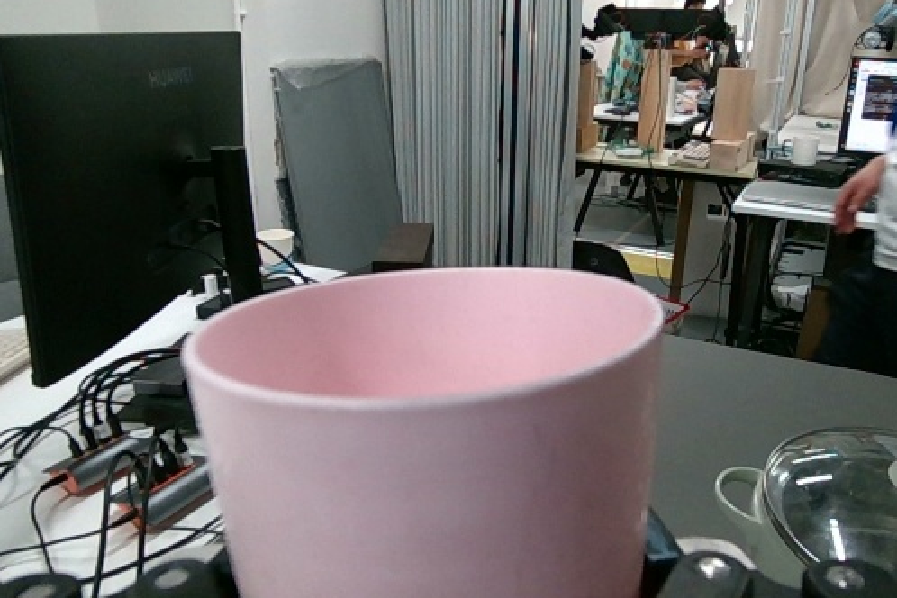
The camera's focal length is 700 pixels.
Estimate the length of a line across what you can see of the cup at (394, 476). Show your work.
True size: about 5.8 cm
Edge pixels: (213, 476), (649, 476)
Size in the image = 649 - 213 = 436 px
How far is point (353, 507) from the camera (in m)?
0.077
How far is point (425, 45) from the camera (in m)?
2.422
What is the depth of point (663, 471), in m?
0.785
